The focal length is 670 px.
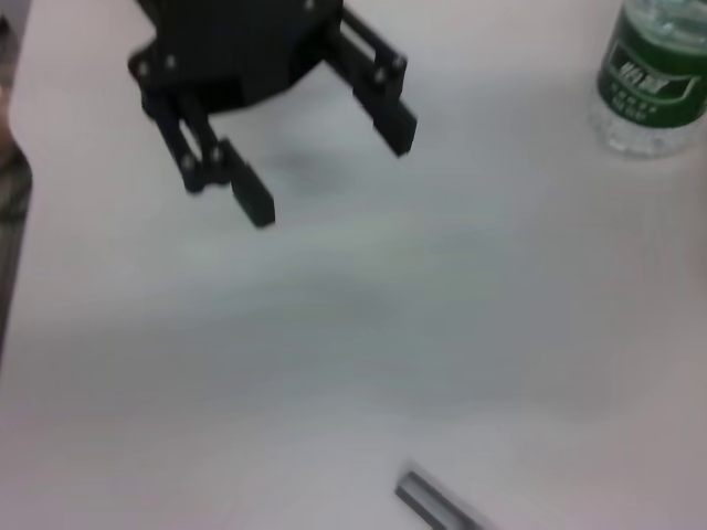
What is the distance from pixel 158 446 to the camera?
12.36 inches

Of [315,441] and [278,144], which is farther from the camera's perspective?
[278,144]

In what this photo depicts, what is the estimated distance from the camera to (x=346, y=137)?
0.393 m

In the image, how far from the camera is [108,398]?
32.6cm

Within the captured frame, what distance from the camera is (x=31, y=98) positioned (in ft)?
1.380

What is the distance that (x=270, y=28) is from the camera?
0.777ft

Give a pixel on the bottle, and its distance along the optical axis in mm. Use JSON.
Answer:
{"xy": [654, 78], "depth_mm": 319}

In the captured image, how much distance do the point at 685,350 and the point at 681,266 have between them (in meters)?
0.045

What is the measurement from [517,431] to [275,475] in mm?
112

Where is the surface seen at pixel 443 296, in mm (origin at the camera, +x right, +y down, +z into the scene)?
(42, 15, 342)

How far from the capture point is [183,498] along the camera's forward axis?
0.303 meters

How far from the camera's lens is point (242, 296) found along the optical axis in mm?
348

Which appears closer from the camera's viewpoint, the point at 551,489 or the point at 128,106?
the point at 551,489

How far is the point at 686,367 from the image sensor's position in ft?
1.045

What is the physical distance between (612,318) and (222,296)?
0.197m

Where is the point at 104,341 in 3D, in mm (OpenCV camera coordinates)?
(-129, 38, 340)

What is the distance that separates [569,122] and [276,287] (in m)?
0.193

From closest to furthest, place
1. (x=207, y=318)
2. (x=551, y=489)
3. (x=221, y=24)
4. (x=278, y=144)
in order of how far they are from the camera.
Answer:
(x=221, y=24)
(x=551, y=489)
(x=207, y=318)
(x=278, y=144)
